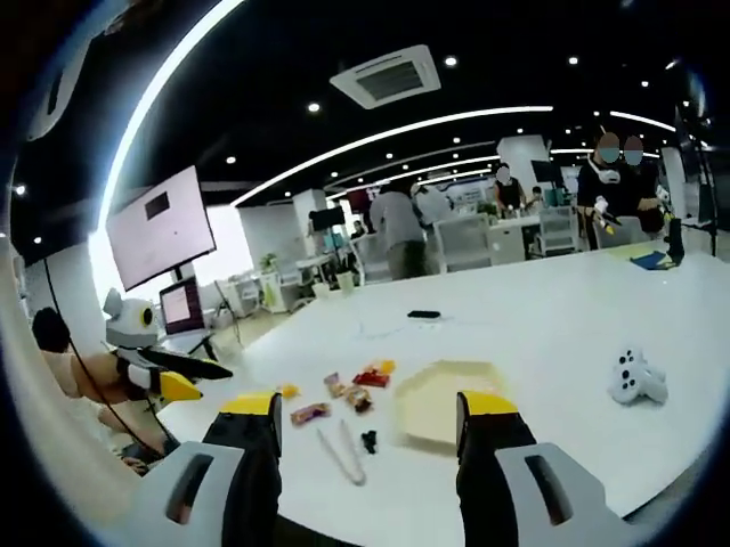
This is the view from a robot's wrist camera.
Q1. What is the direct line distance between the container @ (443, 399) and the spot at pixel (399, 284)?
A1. ~2.9 feet

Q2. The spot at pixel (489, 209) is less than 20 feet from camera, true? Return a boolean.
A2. true

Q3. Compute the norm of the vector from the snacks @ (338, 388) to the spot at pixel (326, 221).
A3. ~12.6 feet

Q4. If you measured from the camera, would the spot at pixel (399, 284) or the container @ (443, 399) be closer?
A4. the container @ (443, 399)

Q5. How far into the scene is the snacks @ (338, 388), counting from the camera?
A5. ~1.6 feet

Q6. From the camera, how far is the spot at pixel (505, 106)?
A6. ~8.6 feet

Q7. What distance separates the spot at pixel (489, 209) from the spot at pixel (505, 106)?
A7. ~6.3 feet

